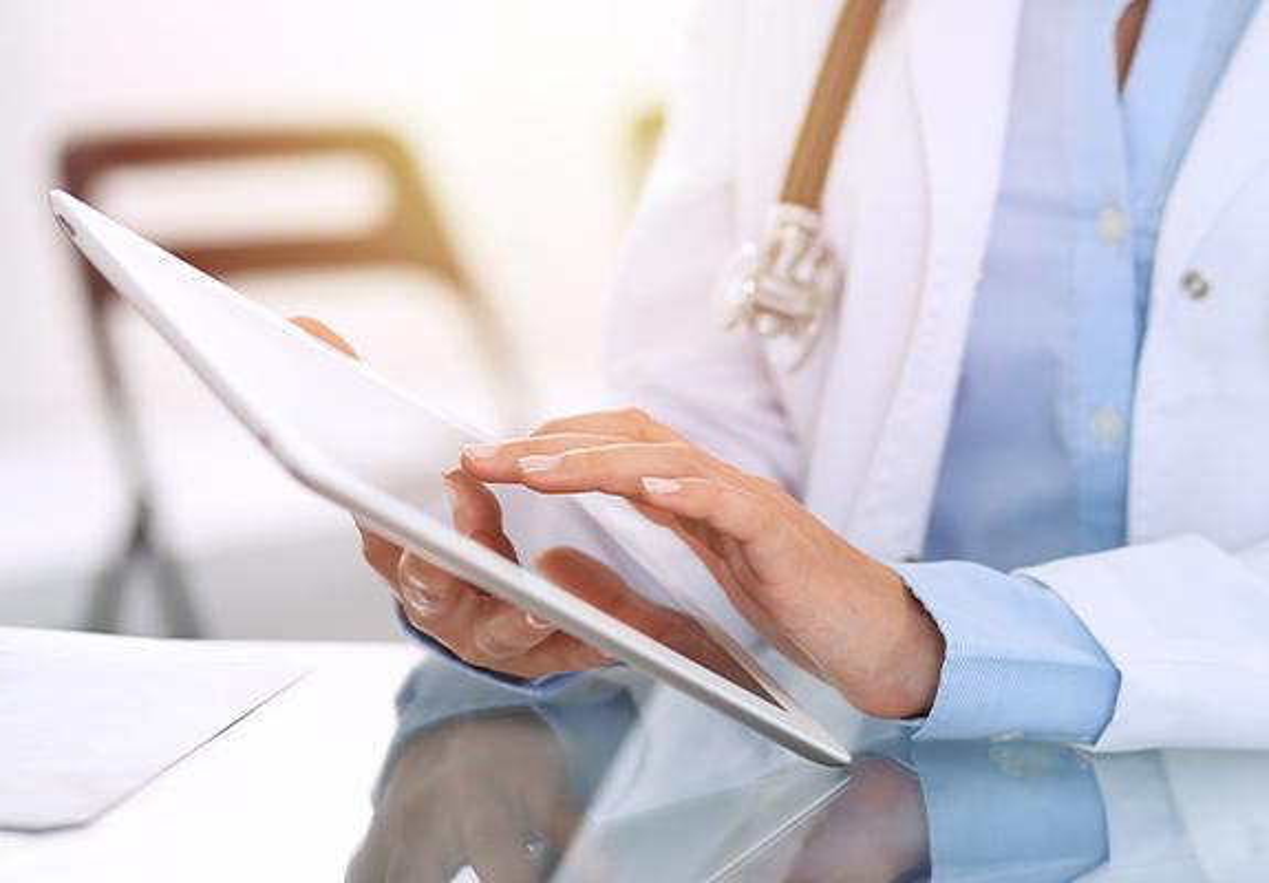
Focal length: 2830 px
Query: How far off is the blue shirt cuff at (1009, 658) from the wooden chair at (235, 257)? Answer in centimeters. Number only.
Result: 144.0
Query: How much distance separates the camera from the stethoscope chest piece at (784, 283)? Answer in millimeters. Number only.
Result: 1116
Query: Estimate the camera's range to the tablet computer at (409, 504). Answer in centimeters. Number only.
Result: 74.2
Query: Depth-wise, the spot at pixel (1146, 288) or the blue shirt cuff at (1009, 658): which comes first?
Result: blue shirt cuff at (1009, 658)
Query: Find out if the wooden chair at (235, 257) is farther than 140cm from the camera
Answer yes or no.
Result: yes
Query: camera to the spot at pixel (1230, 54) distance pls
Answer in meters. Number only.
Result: 1.088
